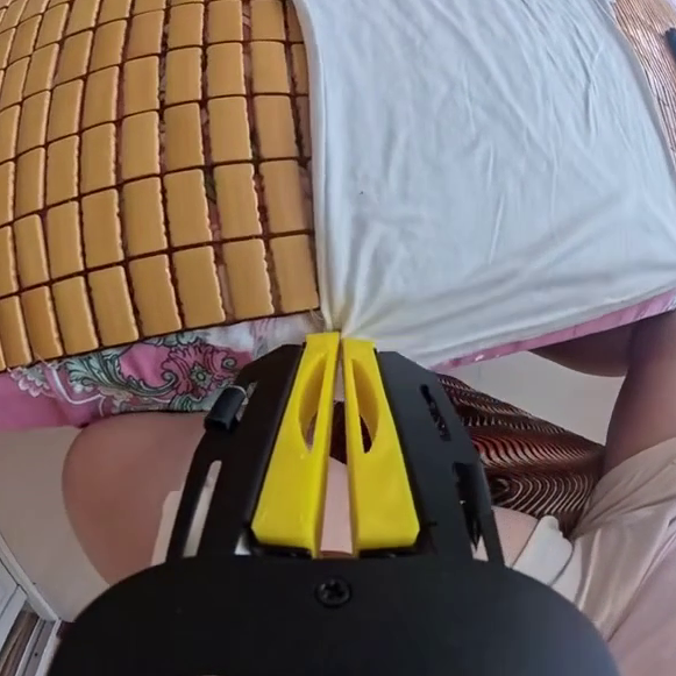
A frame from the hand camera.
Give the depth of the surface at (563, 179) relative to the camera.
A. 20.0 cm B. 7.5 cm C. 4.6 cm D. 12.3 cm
A.
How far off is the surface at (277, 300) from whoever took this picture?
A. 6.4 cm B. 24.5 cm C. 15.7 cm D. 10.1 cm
C.
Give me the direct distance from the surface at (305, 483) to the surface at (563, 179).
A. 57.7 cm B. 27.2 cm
B.
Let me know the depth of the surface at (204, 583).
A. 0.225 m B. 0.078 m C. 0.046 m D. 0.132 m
C.
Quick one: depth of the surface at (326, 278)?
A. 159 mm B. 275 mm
A.
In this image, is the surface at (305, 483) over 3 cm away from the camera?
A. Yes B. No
A.
